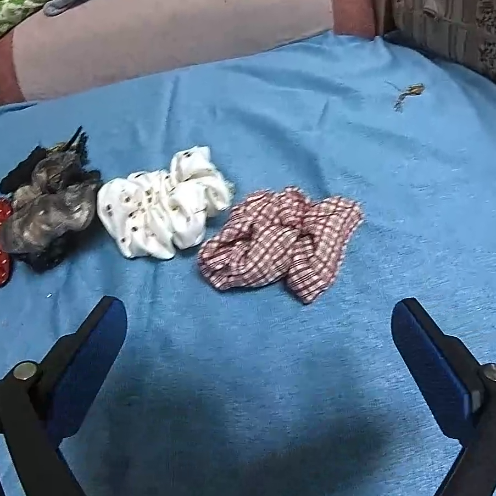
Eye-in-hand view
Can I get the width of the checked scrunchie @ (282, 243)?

The checked scrunchie @ (282, 243): about 7.3 centimetres.

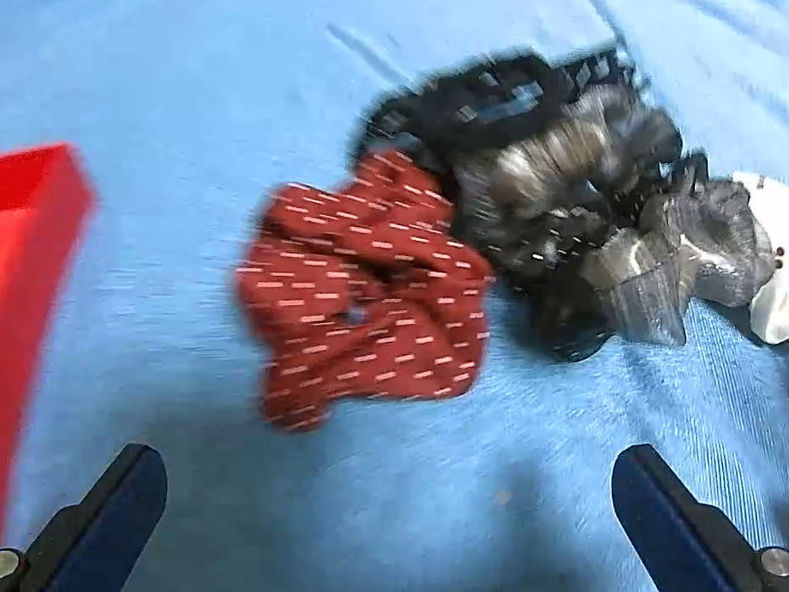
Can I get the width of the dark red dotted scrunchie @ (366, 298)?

The dark red dotted scrunchie @ (366, 298): about 7.2 centimetres.

